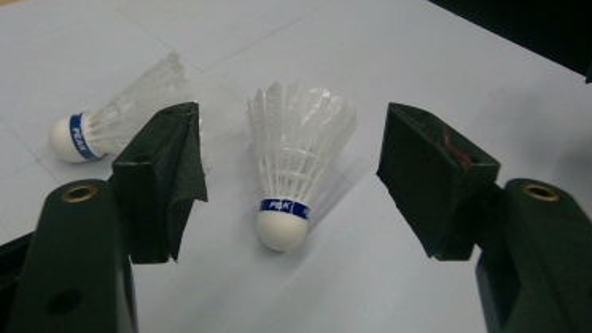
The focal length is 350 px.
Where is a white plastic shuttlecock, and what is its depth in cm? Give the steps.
Location: (94, 134)
Edge pixels: (57, 155), (185, 78)
Size in the image = sqrt((185 - 57)^2 + (155 - 78)^2) = 149 px
True size ≈ 7.9 cm
Depth = focal length * true size / size in the image = 350 * 7.9 / 149 = 18.6 cm
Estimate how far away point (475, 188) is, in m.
0.076
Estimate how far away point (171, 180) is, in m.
0.085
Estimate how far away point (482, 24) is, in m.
0.398
